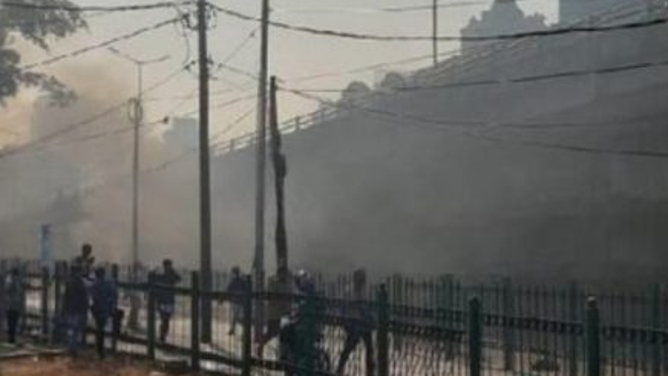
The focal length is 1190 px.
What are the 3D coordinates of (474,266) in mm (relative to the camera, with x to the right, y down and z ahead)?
(4968, 2790, 42528)

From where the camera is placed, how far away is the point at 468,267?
42891 mm

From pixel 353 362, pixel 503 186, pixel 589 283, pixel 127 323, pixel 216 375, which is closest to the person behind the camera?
pixel 353 362

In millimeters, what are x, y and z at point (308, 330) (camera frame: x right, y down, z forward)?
(-317, 1774, 14732)

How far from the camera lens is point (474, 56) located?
3907 centimetres

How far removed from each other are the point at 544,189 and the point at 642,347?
29548 mm

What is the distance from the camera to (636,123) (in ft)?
112

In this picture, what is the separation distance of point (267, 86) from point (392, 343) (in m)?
11.7

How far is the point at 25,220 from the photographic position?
219ft

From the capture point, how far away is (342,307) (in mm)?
13978

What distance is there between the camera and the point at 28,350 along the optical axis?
21.0 meters

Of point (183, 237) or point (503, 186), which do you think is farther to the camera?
point (183, 237)

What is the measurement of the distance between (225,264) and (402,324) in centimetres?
4452

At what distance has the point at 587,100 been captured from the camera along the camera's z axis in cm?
3474

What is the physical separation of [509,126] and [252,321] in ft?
76.4

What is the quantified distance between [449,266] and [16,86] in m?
17.1

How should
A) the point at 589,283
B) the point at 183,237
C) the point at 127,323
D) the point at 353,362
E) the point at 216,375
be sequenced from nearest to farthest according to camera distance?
the point at 353,362 < the point at 216,375 < the point at 127,323 < the point at 589,283 < the point at 183,237

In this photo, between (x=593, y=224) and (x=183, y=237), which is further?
(x=183, y=237)

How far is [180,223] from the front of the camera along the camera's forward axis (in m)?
66.5

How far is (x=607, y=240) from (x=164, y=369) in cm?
2114

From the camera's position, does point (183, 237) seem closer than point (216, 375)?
No

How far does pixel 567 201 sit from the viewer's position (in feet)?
124

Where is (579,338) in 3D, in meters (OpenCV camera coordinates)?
(2.24, 1.38, 10.95)
